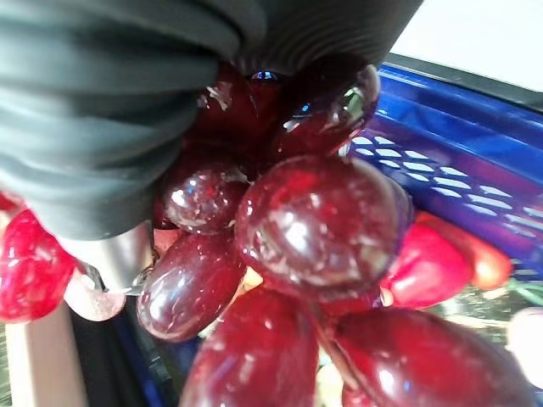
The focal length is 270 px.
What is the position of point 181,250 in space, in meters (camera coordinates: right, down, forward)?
(-0.022, 0.010, 0.075)

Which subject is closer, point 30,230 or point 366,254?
point 366,254

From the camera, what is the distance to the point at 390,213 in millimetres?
64

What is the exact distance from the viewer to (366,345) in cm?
6.9

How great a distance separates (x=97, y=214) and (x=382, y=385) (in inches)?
3.15

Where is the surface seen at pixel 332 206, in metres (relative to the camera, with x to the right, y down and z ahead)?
(0.016, -0.002, 0.060)

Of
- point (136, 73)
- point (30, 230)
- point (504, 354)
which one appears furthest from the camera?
point (30, 230)

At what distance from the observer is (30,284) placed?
92 mm

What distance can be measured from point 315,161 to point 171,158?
0.113 feet

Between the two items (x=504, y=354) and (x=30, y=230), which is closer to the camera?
(x=504, y=354)

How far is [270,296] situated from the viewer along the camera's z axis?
0.071 m

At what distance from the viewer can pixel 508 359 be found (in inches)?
2.59

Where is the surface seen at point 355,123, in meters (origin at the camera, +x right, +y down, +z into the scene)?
(0.027, -0.025, 0.075)

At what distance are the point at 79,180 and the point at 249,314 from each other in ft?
0.160

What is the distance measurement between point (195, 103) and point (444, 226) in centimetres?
31.6

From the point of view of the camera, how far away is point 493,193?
216 millimetres

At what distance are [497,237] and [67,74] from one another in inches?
13.28

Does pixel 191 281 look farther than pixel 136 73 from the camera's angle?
Yes

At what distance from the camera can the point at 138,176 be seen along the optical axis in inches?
2.36

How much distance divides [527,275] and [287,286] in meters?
0.335

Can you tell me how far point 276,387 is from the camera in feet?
0.209

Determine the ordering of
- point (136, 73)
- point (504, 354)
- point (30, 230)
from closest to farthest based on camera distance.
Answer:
point (136, 73)
point (504, 354)
point (30, 230)

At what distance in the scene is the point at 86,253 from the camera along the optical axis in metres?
0.070
